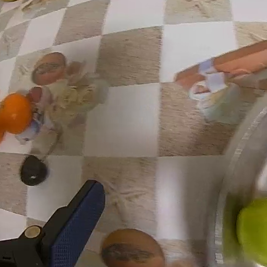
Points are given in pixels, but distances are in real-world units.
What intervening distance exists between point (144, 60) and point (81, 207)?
0.483ft

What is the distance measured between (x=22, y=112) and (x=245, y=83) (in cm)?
20.4

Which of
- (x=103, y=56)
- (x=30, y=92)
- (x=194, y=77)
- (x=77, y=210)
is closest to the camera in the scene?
(x=77, y=210)

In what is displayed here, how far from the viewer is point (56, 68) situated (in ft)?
0.79

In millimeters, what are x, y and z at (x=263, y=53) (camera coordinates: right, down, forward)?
(106, -68, 166)

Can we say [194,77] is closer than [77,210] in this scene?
No

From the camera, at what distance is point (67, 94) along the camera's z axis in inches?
8.81

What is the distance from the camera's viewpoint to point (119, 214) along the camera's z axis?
0.571 ft

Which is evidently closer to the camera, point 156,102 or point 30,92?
point 156,102

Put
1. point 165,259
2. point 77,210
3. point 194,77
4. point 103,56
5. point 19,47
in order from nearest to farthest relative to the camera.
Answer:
point 77,210, point 165,259, point 194,77, point 103,56, point 19,47

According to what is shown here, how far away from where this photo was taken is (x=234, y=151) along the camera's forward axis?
12.6cm

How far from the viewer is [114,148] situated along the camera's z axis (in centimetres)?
19.0

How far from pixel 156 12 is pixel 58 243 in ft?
0.71

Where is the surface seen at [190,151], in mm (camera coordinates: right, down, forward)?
(41, 13, 168)

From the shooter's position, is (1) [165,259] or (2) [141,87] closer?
(1) [165,259]

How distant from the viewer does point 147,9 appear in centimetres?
21.8

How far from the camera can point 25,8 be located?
0.31 meters

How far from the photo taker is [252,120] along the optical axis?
12.7cm

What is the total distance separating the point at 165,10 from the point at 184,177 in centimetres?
16.3

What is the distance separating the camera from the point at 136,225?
16.8cm

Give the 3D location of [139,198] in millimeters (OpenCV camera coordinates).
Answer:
(3, 49, 172)

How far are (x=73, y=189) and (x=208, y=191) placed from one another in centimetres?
11.2

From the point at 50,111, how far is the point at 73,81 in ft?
0.12
